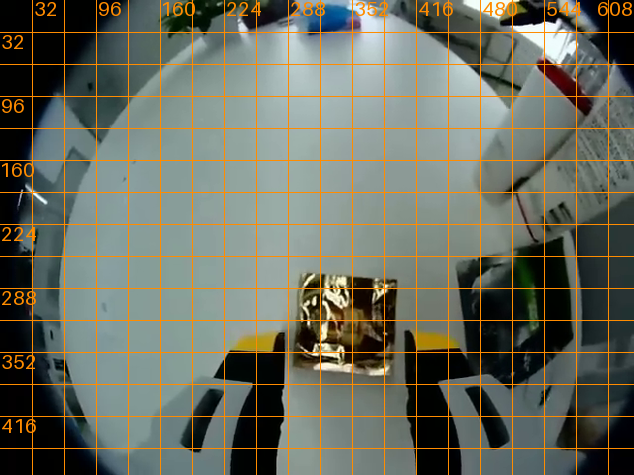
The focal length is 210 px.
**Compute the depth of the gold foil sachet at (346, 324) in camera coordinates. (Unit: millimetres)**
Around 121 mm.

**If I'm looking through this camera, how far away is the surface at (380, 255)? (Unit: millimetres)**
The surface at (380, 255) sits about 138 mm away.

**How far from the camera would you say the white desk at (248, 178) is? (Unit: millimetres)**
163 mm, roughly.

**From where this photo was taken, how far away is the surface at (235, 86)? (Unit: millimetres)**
It's about 223 mm away.

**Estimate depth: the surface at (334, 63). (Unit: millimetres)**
I'd estimate 221 mm.

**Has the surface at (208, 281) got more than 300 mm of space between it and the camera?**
No

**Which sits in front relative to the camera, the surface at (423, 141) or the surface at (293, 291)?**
Should be the surface at (293, 291).

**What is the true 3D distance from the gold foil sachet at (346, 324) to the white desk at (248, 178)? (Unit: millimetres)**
139 mm or so.

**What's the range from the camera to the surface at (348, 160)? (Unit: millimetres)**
Its depth is about 162 mm.

